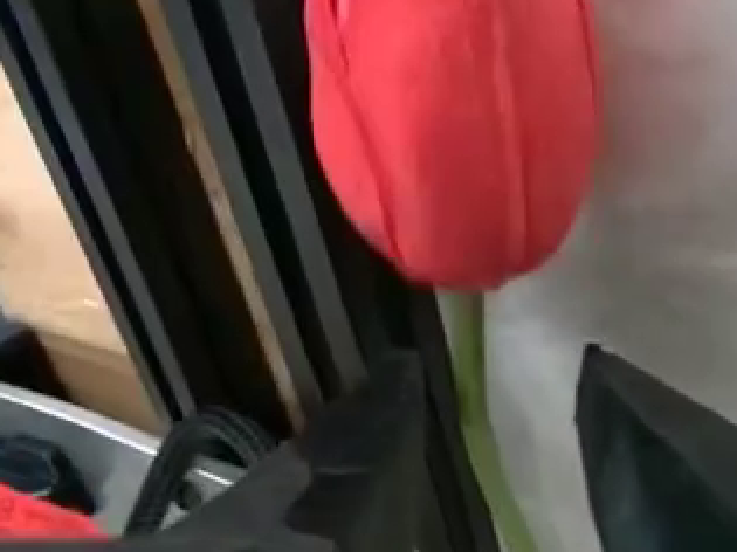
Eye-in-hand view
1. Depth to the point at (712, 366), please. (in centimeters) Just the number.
10.2
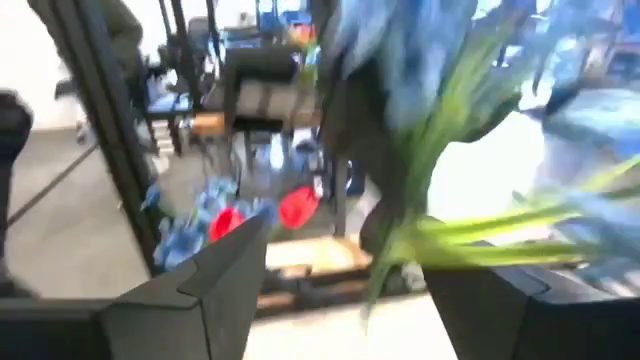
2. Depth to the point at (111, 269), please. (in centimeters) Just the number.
173.8
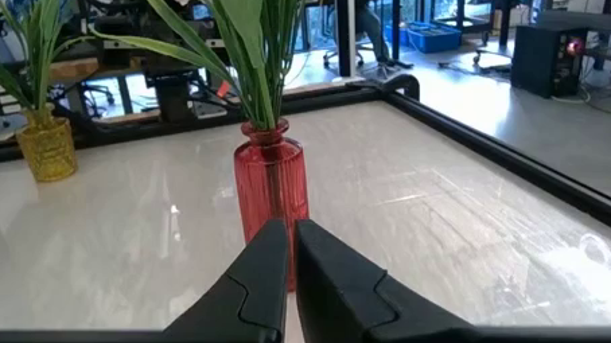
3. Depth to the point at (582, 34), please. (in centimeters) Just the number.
328.1
